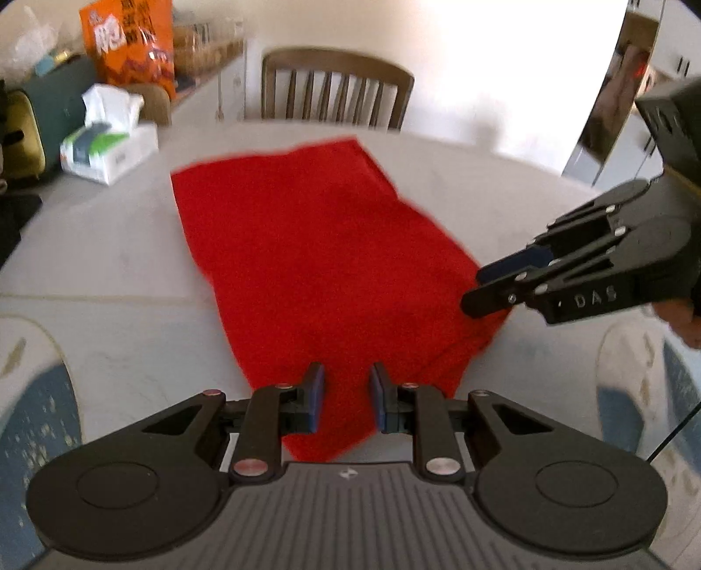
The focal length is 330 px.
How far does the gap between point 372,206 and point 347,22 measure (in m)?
0.759

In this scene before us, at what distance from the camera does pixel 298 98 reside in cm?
82.3

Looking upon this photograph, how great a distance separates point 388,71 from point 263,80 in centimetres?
34.8

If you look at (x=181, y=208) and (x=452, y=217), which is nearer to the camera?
(x=181, y=208)

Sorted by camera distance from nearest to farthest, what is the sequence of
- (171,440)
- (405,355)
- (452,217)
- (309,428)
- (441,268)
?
(171,440)
(309,428)
(405,355)
(441,268)
(452,217)

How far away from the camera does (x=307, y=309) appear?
18.6cm

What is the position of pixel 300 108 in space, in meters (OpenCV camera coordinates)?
(-0.143, -0.528, 0.846)

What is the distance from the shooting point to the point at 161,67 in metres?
0.287

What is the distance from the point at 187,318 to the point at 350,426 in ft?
0.367

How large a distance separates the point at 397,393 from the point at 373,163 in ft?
0.742

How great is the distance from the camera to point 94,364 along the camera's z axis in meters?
0.143

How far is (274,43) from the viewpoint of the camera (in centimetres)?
67.0

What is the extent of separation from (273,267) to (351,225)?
6.4cm

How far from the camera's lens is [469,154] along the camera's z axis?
1.334 ft

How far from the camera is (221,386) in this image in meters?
0.155

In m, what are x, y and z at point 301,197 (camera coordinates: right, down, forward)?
(-0.036, -0.068, 0.235)

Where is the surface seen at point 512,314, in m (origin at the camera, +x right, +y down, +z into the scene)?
(0.121, 0.019, 0.221)

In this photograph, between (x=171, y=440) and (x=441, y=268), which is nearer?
(x=171, y=440)

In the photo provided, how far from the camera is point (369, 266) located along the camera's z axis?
21.0cm

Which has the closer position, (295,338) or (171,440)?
(171,440)

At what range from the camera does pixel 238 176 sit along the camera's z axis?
23.9cm

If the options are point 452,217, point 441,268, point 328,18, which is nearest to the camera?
point 441,268
